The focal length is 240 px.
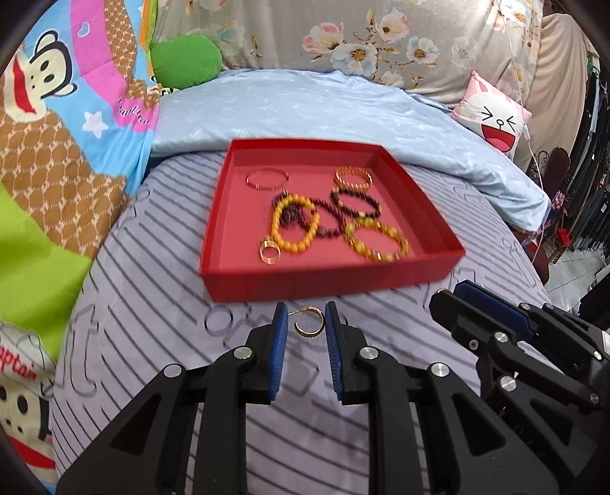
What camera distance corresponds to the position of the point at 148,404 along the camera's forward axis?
49mm

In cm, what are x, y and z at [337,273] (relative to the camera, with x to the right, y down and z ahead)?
(2.5, 2.0, 17.8)

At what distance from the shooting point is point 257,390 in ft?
0.215

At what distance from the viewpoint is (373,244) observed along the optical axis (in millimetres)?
258

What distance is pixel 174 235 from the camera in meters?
0.240

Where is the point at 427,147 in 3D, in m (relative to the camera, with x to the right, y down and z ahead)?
(0.272, -0.224, 0.438)

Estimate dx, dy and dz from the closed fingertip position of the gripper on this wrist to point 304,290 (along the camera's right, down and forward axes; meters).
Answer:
(-0.001, 0.000, 0.061)

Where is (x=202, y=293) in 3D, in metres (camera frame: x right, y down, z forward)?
(-0.094, 0.042, 0.198)

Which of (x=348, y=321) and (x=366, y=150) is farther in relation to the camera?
(x=366, y=150)

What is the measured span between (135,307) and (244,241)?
0.135 meters

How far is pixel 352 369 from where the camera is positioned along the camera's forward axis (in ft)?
0.240

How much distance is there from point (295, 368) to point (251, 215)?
17.9 cm

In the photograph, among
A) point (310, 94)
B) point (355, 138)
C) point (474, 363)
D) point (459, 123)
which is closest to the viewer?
point (474, 363)

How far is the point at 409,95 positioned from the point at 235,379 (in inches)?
50.80

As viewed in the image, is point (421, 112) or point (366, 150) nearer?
point (366, 150)

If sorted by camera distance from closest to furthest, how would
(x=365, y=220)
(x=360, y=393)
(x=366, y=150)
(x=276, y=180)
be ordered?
(x=360, y=393)
(x=365, y=220)
(x=276, y=180)
(x=366, y=150)

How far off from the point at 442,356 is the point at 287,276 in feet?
0.532

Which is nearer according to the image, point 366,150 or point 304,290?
point 304,290

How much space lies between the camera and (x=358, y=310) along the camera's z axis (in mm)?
203

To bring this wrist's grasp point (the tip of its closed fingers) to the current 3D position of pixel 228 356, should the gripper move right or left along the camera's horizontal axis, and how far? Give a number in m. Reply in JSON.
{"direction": "left", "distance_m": 0.028}

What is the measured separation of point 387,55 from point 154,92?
99.9 cm

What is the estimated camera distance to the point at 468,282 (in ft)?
0.378

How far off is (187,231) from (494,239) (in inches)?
17.88

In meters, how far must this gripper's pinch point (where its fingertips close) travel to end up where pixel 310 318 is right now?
0.070

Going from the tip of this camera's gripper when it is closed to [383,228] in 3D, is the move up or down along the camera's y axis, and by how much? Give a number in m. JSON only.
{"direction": "up", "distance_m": 0.058}

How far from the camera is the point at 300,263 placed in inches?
9.10

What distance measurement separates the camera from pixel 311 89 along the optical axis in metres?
0.665
